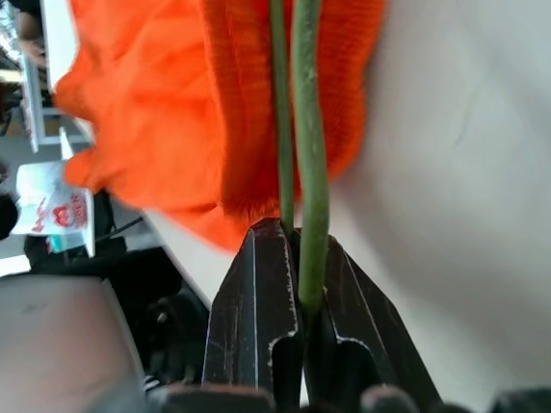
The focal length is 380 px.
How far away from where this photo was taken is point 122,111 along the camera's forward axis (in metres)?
0.197

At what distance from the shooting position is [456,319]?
0.097m

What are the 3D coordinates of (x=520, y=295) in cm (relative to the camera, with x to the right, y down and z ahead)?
(5.5, 2.0, 8.6)

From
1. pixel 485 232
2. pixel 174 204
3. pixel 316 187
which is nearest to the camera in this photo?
pixel 316 187

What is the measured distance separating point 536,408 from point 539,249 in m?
0.046

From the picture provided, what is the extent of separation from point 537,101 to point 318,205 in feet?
0.172

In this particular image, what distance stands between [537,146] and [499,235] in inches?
0.81

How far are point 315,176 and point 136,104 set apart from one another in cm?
14.2

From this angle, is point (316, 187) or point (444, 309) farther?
point (444, 309)

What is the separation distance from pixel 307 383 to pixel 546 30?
8.1cm

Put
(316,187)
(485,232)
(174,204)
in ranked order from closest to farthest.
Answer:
(316,187), (485,232), (174,204)

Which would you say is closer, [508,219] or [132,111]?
[508,219]

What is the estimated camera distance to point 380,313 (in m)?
0.063

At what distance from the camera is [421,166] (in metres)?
0.097

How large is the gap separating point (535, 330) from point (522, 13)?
0.220ft

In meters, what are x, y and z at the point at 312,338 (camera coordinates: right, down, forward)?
(0.006, 0.023, 0.065)

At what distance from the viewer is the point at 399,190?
10.3cm

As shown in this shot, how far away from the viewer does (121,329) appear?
0.321 metres

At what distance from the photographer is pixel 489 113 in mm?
85

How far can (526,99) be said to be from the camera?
0.080 metres

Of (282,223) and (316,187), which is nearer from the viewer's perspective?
(316,187)

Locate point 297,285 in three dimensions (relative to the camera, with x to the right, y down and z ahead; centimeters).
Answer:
(0.4, 1.4, 6.6)

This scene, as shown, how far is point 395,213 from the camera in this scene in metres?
0.105
